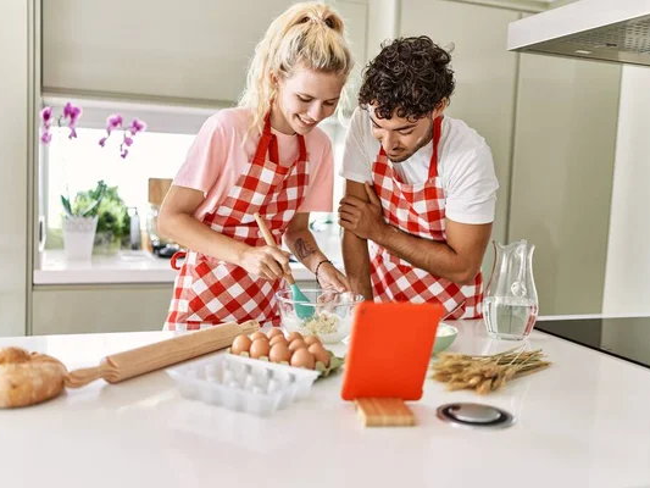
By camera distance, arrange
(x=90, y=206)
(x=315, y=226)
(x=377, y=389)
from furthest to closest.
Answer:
(x=315, y=226) > (x=90, y=206) > (x=377, y=389)

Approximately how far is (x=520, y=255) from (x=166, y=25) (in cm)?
157

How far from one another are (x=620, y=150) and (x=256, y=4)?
4.99ft

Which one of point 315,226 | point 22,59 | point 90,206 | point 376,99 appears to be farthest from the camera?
point 315,226

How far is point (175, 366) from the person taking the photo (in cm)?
104

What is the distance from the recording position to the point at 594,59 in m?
1.57

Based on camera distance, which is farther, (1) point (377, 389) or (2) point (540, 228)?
(2) point (540, 228)

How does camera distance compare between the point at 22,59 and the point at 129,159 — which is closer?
the point at 22,59

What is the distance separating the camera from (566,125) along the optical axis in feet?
8.75

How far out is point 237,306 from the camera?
1575 mm

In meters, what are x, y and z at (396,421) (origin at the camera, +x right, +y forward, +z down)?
(0.09, 0.84, 0.22)

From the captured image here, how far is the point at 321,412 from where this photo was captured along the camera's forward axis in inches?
34.6

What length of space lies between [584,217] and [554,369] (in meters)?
1.75

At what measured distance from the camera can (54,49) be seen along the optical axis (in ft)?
7.24

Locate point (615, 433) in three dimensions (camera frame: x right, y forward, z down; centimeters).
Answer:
(36, 85, 24)

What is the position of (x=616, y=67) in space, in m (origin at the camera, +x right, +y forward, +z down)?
(1.14, 2.66, -0.69)

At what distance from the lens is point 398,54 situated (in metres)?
1.39

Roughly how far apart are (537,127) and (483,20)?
0.46 metres

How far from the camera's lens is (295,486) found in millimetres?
666

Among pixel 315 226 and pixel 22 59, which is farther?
pixel 315 226

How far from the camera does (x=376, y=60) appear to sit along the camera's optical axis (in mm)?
1412

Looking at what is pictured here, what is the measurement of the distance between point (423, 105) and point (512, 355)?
53 cm

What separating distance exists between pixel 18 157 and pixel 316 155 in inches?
39.3
